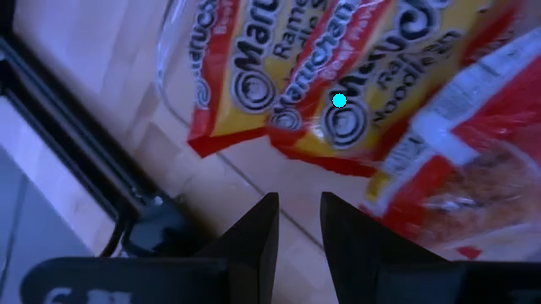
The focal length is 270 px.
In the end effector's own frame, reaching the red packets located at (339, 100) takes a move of 0.7 inches right, 1.5 inches up and 0.9 inches forward.
